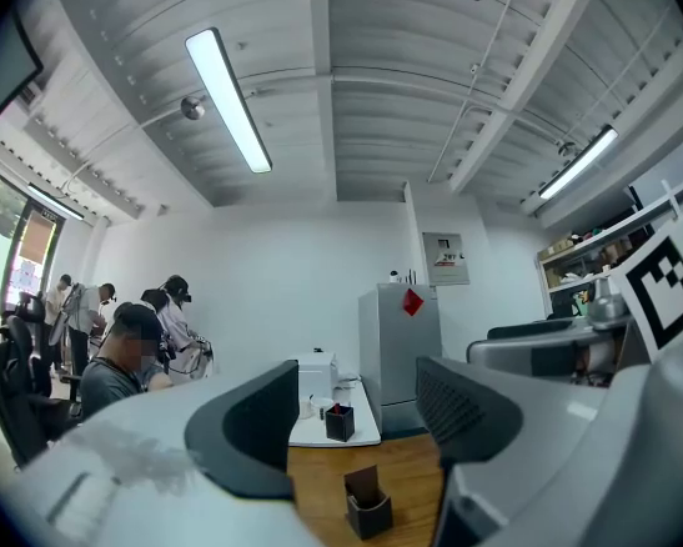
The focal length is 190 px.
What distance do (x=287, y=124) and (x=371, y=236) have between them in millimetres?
1346

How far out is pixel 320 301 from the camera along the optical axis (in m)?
1.794

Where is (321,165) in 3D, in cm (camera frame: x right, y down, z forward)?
(-22.2, -113.6, 181.3)

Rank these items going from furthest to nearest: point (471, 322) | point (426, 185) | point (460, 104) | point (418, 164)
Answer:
1. point (426, 185)
2. point (418, 164)
3. point (471, 322)
4. point (460, 104)

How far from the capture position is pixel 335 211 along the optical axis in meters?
2.065

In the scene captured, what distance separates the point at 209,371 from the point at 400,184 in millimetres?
2866

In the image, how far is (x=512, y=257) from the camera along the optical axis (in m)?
1.879

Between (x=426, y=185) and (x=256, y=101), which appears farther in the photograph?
(x=426, y=185)

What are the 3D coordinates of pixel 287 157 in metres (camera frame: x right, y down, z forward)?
(-0.560, -1.168, 1.702)

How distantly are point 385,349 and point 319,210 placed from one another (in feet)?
5.280

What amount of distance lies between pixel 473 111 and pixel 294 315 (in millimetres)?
2447

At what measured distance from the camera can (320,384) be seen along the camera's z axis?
937 millimetres

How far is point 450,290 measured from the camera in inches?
63.50

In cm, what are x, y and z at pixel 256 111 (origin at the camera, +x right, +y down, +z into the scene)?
(-71.5, -130.6, 118.0)

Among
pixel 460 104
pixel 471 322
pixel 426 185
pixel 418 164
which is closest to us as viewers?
pixel 460 104

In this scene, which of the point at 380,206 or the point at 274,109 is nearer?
the point at 274,109

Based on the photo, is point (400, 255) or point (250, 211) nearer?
point (400, 255)

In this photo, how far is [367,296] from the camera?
146.7 centimetres

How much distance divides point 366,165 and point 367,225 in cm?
65.1

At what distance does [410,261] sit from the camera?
1.886 m

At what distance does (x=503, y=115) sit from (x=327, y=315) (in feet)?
7.621

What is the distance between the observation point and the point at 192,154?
4.928 ft

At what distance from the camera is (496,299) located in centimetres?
158.4
